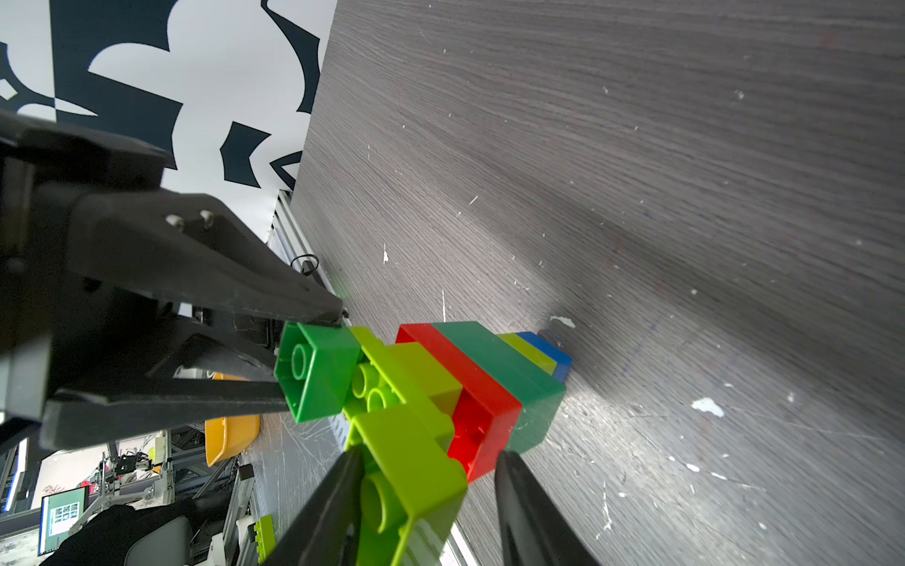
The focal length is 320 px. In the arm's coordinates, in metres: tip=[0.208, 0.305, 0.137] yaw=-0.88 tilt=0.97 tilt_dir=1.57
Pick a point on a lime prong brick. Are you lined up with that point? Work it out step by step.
Lime prong brick: at (415, 465)
Where the gripper would land if lowered straight down: (446, 463)
Offset right in the picture ~ 0.006 m (measured in the arm's xy plane; from this camera angle, the point appears left of the landing spot)
Offset up in the picture ~ 0.006 m
Picture right, in the arm's axes = (cos(yaw), sin(yaw)) = (cos(-0.88), sin(-0.88)) = (0.637, -0.771)
Picture up, in the arm's axes = (-sin(yaw), cos(yaw)) = (0.771, 0.637)
Move = offset right * picture right + offset up * picture up = 0.006 * (0.637, -0.771) + 0.006 * (0.771, 0.637) = (0.008, -0.001) m
Target = tip + move = (0.208, 0.305) + (0.008, -0.001) = (0.216, 0.304) m
Distance to move = sqrt(0.008**2 + (-0.001)**2) = 0.008 m
Lined up (within 0.02 m)? 0.008 < 0.02, so yes
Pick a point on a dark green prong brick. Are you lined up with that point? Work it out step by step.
Dark green prong brick: at (319, 378)
Where the gripper would land if lowered straight down: (446, 463)
Offset right in the picture ~ -0.045 m
Offset up in the picture ~ 0.021 m
Picture right, in the arm's axes = (cos(yaw), sin(yaw)) = (cos(-0.88), sin(-0.88)) = (0.637, -0.771)
Picture up, in the arm's axes = (-sin(yaw), cos(yaw)) = (0.771, 0.637)
Move = offset right * picture right + offset up * picture up = -0.045 * (0.637, -0.771) + 0.021 * (0.771, 0.637) = (-0.012, 0.048) m
Target = tip + move = (0.208, 0.305) + (-0.012, 0.048) = (0.196, 0.353) m
Distance to move = sqrt((-0.012)**2 + 0.048**2) = 0.049 m
Lined up (within 0.02 m)? 0.049 >= 0.02, so no
